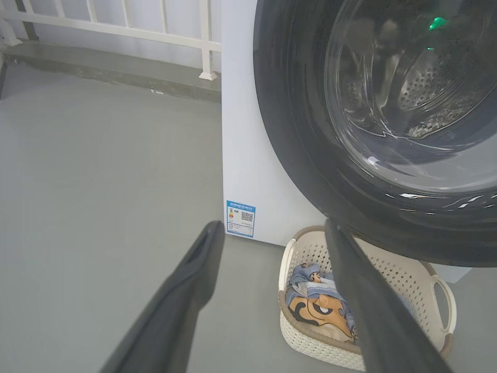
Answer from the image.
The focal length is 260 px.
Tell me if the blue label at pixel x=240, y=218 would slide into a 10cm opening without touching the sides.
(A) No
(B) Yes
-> (B) Yes
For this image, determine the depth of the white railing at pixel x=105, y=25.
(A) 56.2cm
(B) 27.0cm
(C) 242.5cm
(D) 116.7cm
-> (D) 116.7cm
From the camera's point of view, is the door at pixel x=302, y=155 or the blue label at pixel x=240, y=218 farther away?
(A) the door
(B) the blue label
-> (B) the blue label
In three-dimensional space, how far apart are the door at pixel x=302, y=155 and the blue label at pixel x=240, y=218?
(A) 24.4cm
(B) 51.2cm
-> (A) 24.4cm
